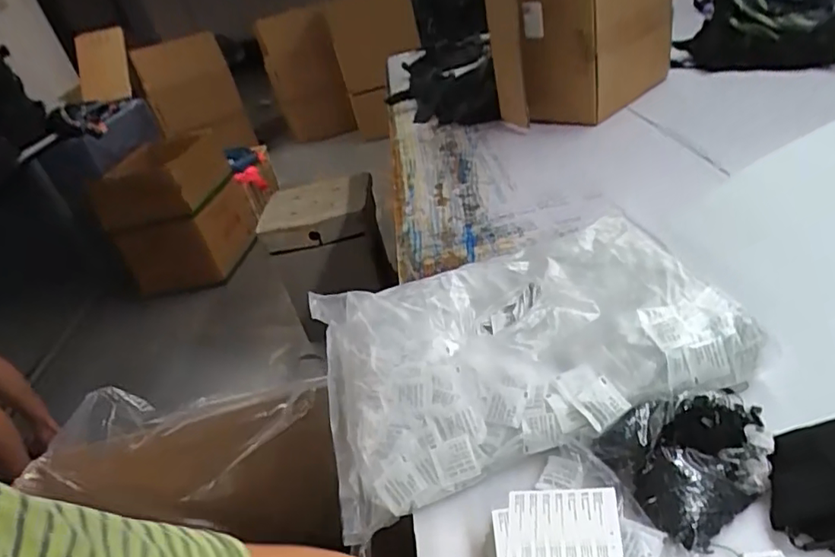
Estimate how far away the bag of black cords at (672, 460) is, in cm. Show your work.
Endpoints: (640, 509), (760, 408)
Actual size ≈ 13.9 cm
Size in the image = √((760 - 640)² + (509 - 408)²) = 157 px
Focal length ≈ 570 px
Distance from the camera = focal length · actual size / size in the image = 570 · 13.9 / 157 = 50.5 cm
